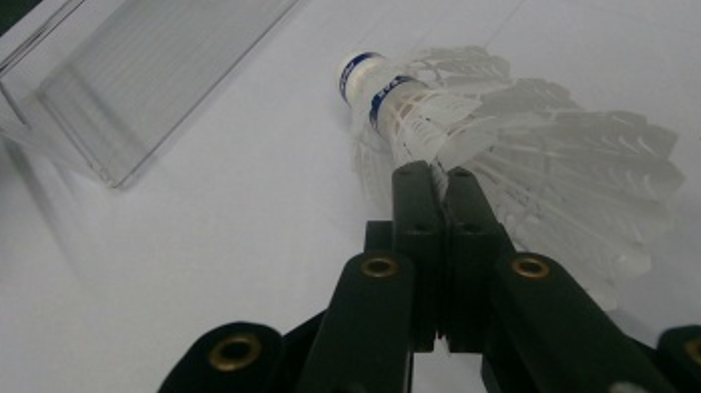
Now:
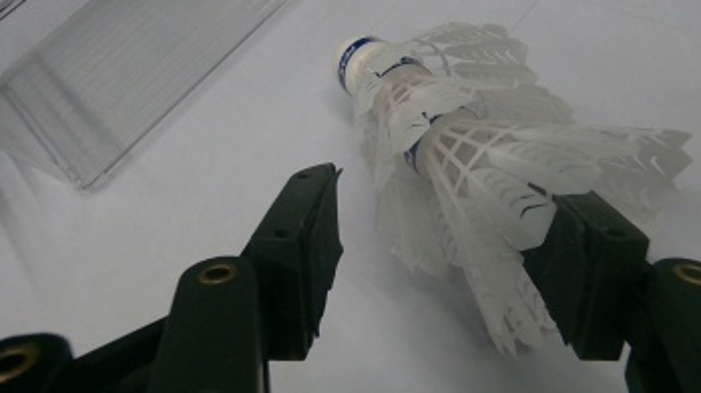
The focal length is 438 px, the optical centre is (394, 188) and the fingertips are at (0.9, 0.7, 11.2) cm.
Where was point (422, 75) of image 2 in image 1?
[420, 89]
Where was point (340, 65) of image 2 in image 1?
[341, 80]
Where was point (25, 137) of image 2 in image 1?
[62, 142]
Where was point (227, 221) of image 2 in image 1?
[242, 216]
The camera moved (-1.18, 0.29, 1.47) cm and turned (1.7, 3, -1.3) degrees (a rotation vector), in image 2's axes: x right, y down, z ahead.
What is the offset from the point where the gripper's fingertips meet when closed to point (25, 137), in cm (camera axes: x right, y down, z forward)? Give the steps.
Same point in image 1: (62, 142)
Lens distortion: small
Corrected for the turn = (62, 142) rotated by (-1.7, -3, 1.3) degrees = (27, 145)
Disparity in y = 145 - 137 = 8 px, too small to triangulate
Estimated depth ≈ 24.6 cm
Right of the camera ≈ -21.0 cm
Down from the camera ≈ -2.9 cm
Offset = (right, down, depth) - fingertips = (-21.0, -2.9, 24.6) - (0.9, 0.7, 11.2) = (-21.9, -3.6, 13.4) cm
Between the fingers? no
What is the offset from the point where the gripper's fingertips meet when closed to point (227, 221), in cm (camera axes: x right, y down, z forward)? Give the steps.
Same point in image 1: (242, 216)
Lens distortion: small, but the parallax is too slight for a reliable depth
Estimated depth ≈ 17.8 cm
Right of the camera = (x - centre x) · depth / focal length = (227 - 394) · 17.8 / 438 = -6.8 cm
Down from the camera = (y - centre y) · depth / focal length = (221 - 188) · 17.8 / 438 = 1.3 cm
Offset = (right, down, depth) - fingertips = (-6.8, 1.3, 17.8) - (0.9, 0.7, 11.2) = (-7.7, 0.6, 6.6) cm
Between the fingers? no
